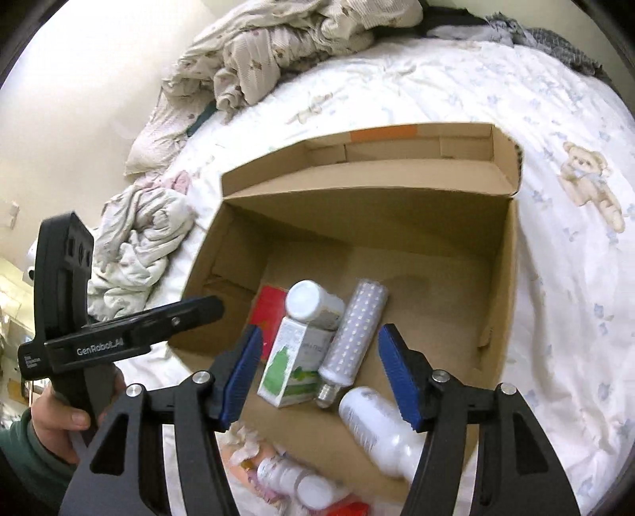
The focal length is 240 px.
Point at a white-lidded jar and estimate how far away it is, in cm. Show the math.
Location: (309, 303)
Edge pixels: (307, 324), (321, 287)
Apparent size = sqrt((321 - 307)**2 + (324 - 287)**2) = 40 px
Real size ~ 3.3 cm
Depth = focal length * real size / apparent size = 240 * 3.3 / 40 = 19.8 cm
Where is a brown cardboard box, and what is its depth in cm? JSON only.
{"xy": [413, 208], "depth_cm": 16.0}
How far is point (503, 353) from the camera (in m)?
0.09
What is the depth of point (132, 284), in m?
0.43
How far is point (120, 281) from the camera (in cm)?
43.6
